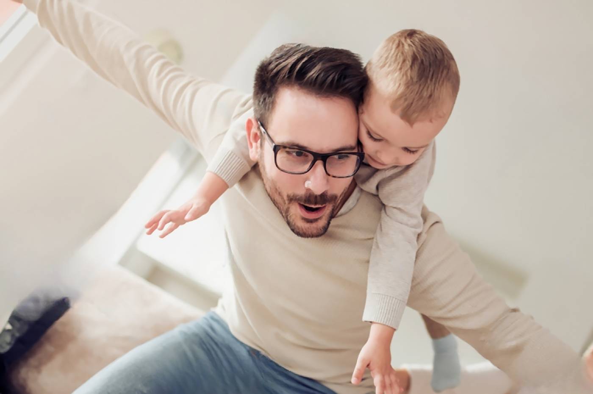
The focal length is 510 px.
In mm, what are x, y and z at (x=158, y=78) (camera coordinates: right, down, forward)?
(-297, -254, 1098)

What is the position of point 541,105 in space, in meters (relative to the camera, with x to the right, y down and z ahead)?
(0.69, -0.26, 1.44)

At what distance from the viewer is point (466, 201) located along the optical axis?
1.49m

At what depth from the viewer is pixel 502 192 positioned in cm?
147

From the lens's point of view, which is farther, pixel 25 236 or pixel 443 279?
pixel 25 236

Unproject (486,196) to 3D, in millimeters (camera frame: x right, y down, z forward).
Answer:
(549, -1, 1477)

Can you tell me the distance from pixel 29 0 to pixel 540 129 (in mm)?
1344

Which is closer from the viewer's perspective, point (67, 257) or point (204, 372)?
point (204, 372)

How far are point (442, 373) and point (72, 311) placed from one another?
3.03 ft

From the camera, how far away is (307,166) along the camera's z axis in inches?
32.7

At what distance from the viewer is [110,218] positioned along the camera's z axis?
1.48 m

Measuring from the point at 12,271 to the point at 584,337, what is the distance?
1.46 metres

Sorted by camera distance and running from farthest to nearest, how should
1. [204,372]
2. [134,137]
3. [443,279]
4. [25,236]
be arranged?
1. [134,137]
2. [25,236]
3. [204,372]
4. [443,279]

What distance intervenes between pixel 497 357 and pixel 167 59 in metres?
0.90

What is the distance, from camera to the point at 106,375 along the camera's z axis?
1011mm

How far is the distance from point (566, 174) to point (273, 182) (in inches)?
37.5

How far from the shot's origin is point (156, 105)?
1130mm

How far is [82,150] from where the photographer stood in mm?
1437

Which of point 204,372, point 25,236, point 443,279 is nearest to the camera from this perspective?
point 443,279

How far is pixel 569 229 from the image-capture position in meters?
1.41

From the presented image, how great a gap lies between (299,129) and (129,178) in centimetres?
90

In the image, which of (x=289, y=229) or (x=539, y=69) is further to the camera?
(x=539, y=69)

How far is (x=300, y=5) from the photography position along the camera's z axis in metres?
1.63
